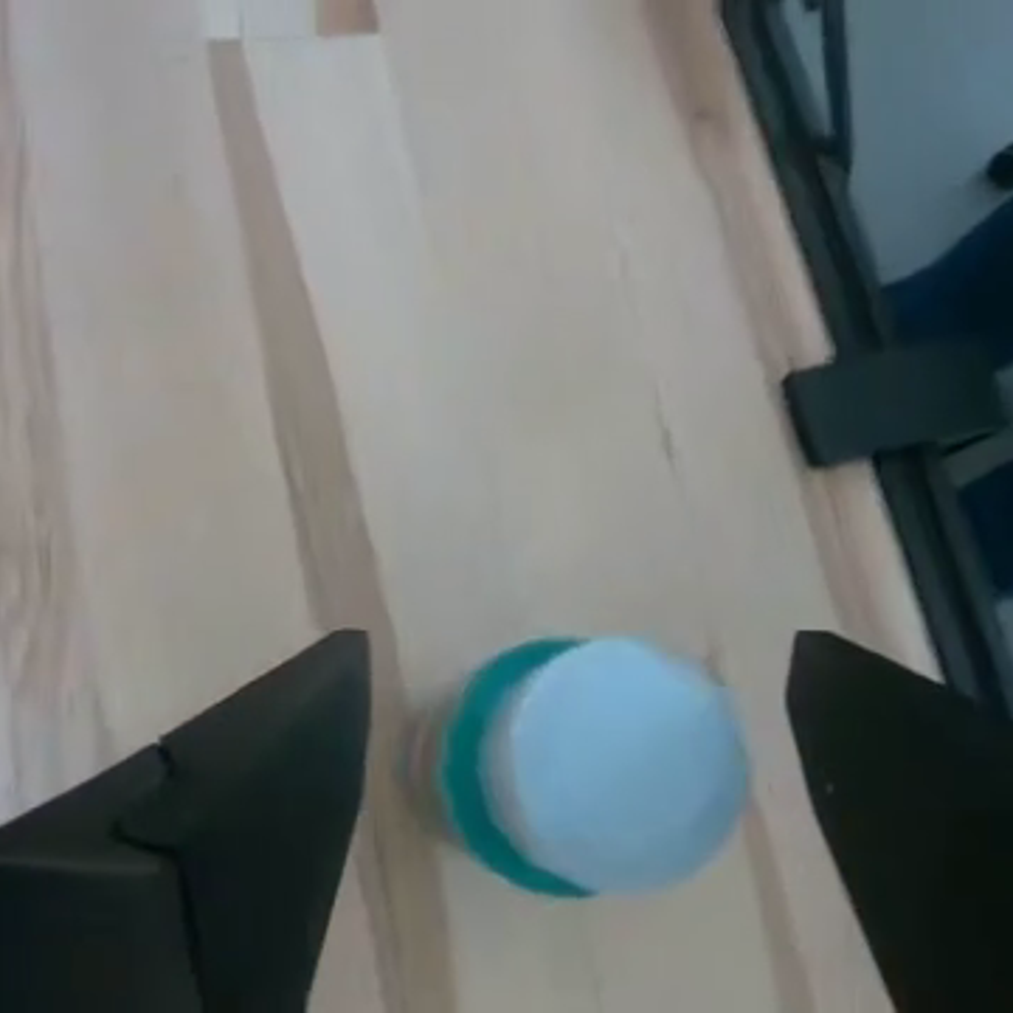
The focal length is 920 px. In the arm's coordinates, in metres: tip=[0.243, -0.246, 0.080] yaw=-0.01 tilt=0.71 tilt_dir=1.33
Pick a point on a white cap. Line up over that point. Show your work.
White cap: pixel (612, 747)
Spot straight below the gripper: (599, 674)
Error right in the picture ≈ -0.001 m
Error up in the picture ≈ -0.009 m
Picture right, in the arm's axes = (cos(yaw), sin(yaw)) = (cos(-0.01), sin(-0.01)) = (1.000, -0.010)
Picture up, in the arm's axes = (-sin(yaw), cos(yaw)) = (0.010, 1.000)
Move = error right · picture right + error up · picture up = -0.001 · (1.000, -0.010) + (-0.009) · (0.010, 1.000) = (-0.001, -0.009) m
New position = tip + move = (0.243, -0.246) + (-0.001, -0.009) = (0.242, -0.255) m
Length of the move = √((-0.001)² + (-0.009)²) = 0.009 m
Lined up before moving (within 0.02 m)? 0.009 < 0.02, so yes
